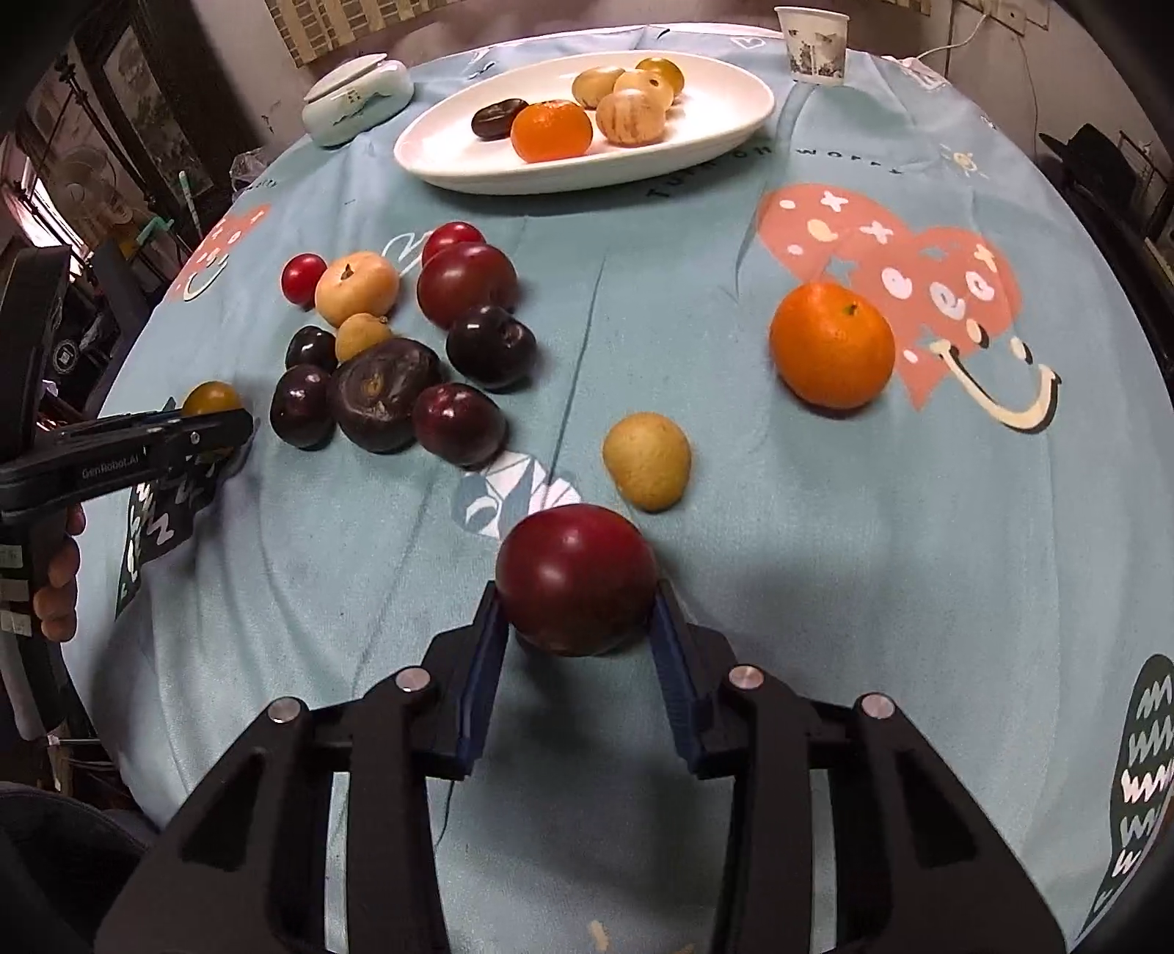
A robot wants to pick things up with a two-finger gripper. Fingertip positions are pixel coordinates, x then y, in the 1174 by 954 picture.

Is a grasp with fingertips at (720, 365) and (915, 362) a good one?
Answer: Yes

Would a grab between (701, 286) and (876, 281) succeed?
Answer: No

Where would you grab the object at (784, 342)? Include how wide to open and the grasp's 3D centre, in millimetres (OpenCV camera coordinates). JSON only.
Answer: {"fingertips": [[742, 318], [906, 408]], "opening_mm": 67, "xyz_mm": [85, -41, 136]}

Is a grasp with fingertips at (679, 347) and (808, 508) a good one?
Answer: No

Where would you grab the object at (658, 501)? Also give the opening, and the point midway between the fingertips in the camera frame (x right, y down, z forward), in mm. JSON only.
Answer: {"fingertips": [[570, 475], [723, 465]], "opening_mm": 47, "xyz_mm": [20, -3, 135]}

